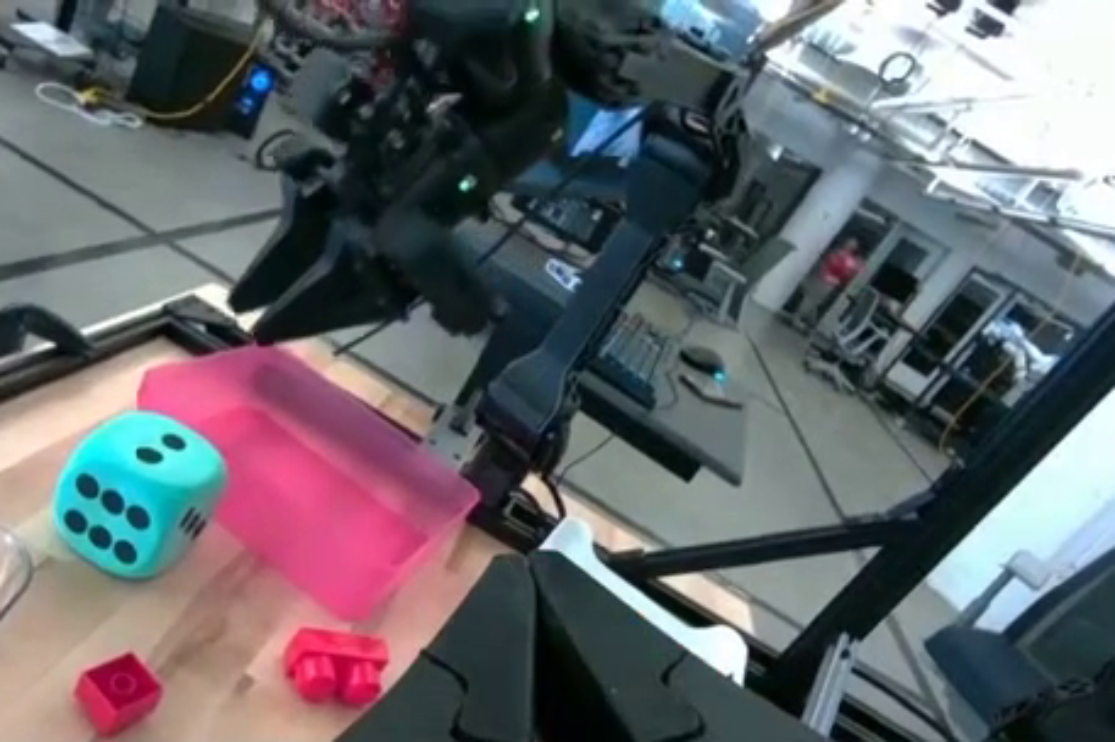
1. The teal die at 142,484 — how wide is it in reality?
Just about 9 cm.
2. For this image, determine the depth of the teal die at 142,484.
Roughly 49 cm from the viewpoint.
